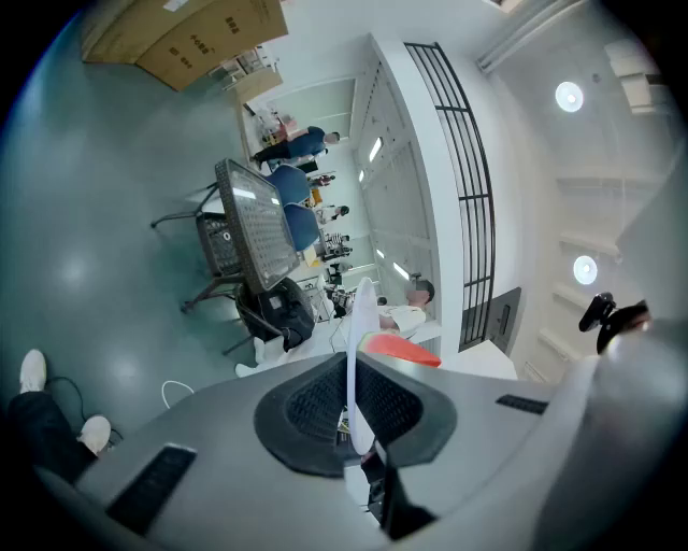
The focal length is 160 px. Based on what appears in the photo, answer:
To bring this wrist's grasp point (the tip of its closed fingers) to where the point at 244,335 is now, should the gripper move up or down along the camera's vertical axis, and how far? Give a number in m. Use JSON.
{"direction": "down", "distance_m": 0.503}

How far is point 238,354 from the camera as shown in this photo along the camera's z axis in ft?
3.60

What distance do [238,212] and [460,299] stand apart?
10.390 ft

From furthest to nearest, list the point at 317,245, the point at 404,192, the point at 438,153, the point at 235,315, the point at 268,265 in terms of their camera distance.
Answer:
the point at 317,245 → the point at 404,192 → the point at 438,153 → the point at 235,315 → the point at 268,265

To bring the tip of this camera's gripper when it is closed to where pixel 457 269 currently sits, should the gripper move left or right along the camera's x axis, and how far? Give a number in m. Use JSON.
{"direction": "right", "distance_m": 1.767}

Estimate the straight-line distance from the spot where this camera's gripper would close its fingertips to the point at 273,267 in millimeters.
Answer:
798

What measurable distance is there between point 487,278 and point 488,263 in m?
0.30

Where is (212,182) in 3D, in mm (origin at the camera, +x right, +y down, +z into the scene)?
(-1294, -874, 1184)

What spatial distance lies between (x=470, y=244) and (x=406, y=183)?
174.6 cm

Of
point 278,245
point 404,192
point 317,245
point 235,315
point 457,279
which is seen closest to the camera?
point 278,245

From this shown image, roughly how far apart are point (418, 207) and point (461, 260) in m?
1.33

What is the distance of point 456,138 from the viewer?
181.7 cm

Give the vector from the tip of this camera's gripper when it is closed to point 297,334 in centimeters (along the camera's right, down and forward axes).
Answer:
(-28.8, 29.9, 76.5)

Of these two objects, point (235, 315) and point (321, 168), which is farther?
point (321, 168)

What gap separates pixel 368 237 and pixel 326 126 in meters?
4.67

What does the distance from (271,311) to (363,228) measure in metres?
6.64

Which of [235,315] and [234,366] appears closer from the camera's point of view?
[234,366]

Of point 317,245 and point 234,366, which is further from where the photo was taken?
point 317,245

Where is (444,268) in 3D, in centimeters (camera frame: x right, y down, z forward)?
(152.4, -6.4, 229.5)

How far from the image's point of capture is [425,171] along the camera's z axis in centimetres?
189.1

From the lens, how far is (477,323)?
115.33 inches

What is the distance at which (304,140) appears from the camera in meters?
2.45

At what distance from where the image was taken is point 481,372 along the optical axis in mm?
2293

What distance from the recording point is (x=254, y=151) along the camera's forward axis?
2530mm

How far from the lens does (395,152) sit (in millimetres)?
2847

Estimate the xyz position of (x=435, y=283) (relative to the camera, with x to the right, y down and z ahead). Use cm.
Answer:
(152.5, 18.6, 255.5)

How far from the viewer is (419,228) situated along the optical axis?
308.3 centimetres
